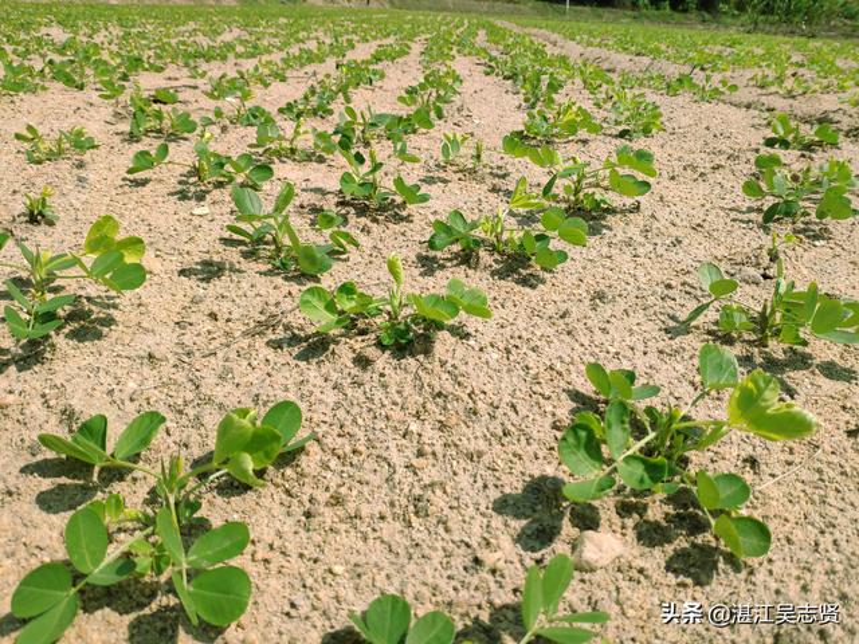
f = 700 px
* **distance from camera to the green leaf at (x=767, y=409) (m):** 0.392
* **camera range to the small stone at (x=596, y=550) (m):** 0.385
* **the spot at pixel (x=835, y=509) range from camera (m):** 0.414
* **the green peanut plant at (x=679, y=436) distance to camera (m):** 0.427
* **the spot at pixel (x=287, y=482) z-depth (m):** 0.428
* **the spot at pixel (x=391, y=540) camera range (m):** 0.401
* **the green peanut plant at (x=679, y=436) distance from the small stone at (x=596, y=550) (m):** 0.092
